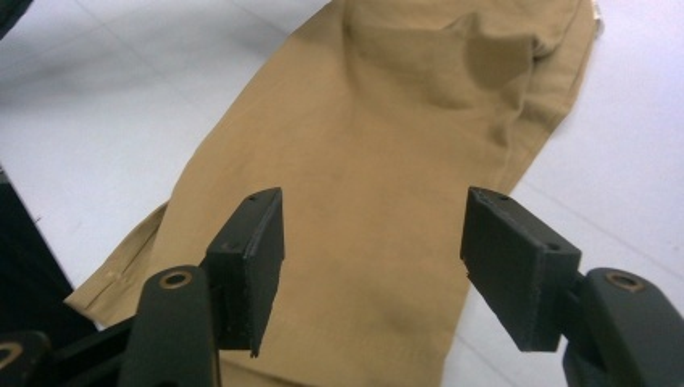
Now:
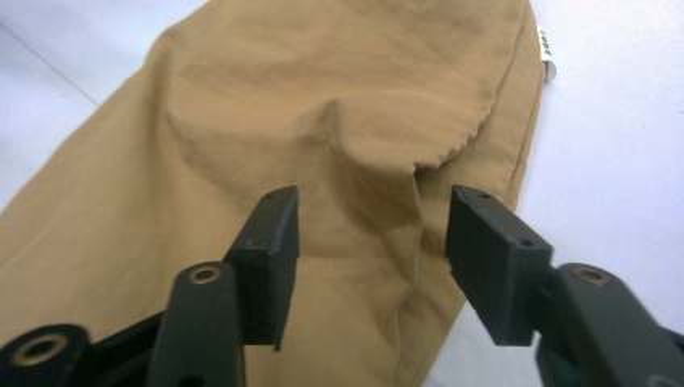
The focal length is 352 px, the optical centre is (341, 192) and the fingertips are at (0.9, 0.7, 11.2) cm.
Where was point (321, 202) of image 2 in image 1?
[458, 73]
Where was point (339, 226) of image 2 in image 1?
[468, 88]
